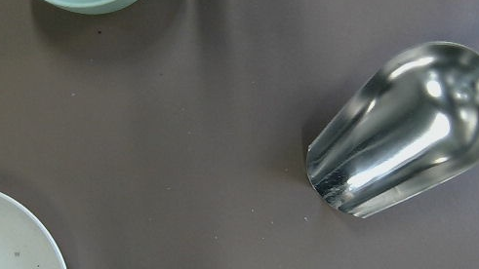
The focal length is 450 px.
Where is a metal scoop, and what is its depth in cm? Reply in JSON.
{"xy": [428, 115], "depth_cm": 33.8}
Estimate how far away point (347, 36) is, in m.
0.37
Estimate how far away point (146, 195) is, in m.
0.38
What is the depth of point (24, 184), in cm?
38.8
